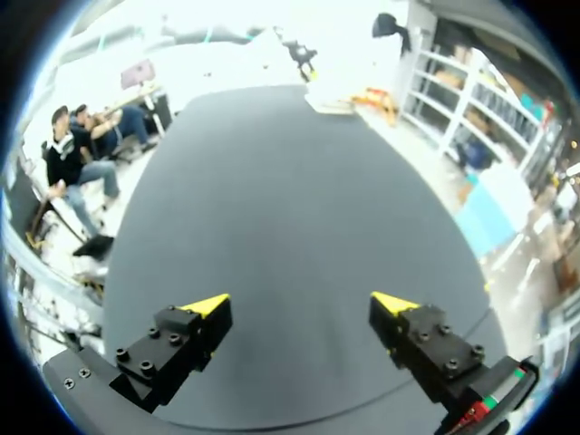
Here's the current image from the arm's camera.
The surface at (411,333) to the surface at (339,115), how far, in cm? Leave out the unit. 68.5
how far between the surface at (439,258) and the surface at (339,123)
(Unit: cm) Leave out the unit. 47.9
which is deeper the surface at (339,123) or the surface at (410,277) surface at (339,123)
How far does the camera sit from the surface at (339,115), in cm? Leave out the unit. 58.6
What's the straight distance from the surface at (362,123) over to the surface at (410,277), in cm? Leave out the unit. 53.2
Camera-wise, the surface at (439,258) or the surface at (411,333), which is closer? surface at (411,333)
